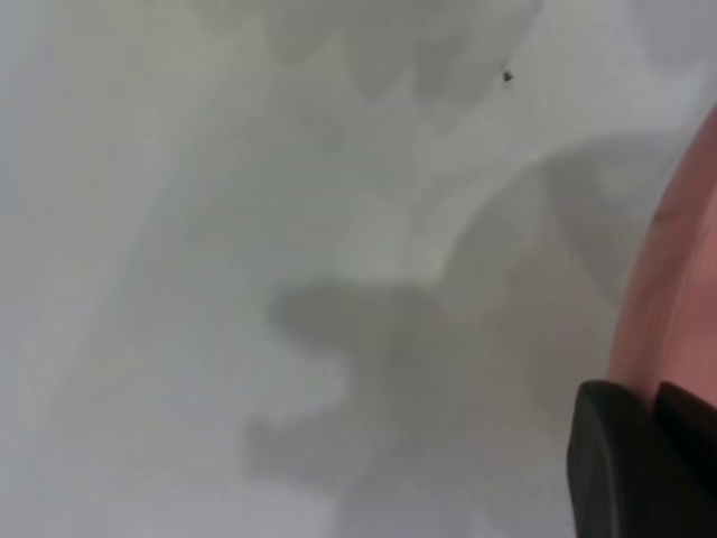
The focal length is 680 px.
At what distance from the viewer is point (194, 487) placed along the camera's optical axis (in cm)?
31.8

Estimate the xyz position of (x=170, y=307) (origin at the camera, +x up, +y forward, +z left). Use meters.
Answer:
(-0.014, 0.321, 0.091)

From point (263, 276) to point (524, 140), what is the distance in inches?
5.50

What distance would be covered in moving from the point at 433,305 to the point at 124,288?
0.144 meters

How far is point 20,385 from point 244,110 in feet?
0.537

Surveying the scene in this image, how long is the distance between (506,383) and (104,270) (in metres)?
0.195

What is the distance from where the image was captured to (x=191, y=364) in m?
0.320

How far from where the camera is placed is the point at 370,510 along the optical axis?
1.047 feet

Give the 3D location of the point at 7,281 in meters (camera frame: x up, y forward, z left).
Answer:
(-0.002, 0.320, 0.165)

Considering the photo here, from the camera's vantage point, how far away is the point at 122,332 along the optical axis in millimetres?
320

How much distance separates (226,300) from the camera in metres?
0.322

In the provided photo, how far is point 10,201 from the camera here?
1.055 feet

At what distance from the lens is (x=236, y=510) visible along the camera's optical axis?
318mm

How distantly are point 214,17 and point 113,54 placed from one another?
0.165 feet

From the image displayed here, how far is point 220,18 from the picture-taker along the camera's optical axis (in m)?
0.327

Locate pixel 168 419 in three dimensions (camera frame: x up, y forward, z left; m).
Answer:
(-0.066, 0.319, 0.091)

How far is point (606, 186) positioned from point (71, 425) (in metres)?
0.273

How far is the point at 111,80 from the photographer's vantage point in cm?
32.5
